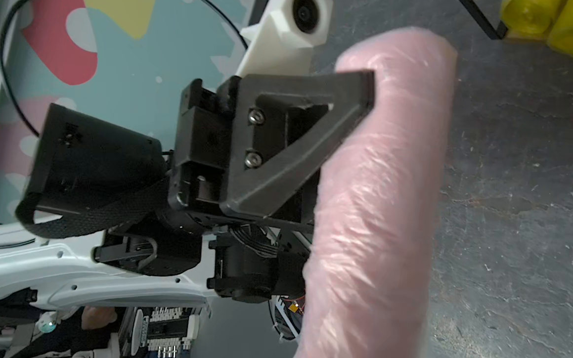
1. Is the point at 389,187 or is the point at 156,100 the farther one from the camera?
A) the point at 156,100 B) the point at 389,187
A
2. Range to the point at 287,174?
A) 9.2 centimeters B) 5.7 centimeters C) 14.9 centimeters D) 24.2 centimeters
C
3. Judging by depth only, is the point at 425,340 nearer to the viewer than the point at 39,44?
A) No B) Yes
B
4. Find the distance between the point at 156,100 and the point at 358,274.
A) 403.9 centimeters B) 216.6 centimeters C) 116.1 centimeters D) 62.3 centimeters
D
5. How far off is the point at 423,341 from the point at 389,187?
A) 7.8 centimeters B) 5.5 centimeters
B
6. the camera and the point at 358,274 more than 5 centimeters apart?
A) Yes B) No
A
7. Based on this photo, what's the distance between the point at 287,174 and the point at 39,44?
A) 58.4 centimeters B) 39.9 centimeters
A
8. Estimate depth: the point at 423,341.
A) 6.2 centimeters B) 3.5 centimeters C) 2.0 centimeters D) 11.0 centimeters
D
